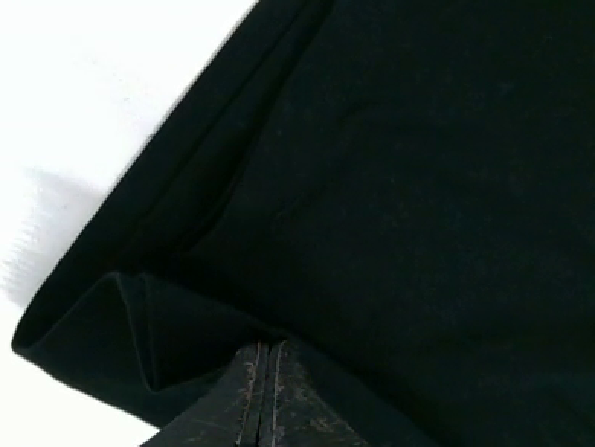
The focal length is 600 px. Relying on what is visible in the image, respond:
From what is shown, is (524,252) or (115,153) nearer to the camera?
(115,153)

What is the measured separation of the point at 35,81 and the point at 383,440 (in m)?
0.173

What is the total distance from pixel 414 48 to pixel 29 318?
0.149 metres

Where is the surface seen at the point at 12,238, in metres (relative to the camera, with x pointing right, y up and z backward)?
(-0.086, -0.005, -0.180)

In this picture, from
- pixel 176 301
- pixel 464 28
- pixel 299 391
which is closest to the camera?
pixel 299 391

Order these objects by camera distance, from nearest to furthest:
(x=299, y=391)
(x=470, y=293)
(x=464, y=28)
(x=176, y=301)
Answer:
(x=299, y=391) → (x=176, y=301) → (x=464, y=28) → (x=470, y=293)

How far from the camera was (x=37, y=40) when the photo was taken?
6.66 inches

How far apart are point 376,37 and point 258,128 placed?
4.7cm

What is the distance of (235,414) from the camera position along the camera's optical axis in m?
0.092

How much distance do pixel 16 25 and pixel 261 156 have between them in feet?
0.250

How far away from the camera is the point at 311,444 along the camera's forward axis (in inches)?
3.11

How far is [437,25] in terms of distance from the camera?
0.198 meters

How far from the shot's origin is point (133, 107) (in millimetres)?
181

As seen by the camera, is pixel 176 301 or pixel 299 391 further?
pixel 176 301

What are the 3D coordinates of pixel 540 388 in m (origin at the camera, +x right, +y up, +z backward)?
(0.104, -0.070, -0.248)

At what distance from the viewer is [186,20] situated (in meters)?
0.178

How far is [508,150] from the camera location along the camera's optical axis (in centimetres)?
21.9

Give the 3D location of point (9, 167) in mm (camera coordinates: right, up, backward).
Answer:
(-84, 16, -175)

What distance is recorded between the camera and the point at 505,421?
250mm

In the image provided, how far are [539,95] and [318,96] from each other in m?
0.083

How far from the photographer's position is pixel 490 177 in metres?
0.220

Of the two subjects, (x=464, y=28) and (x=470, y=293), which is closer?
(x=464, y=28)

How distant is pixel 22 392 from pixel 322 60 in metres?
0.146
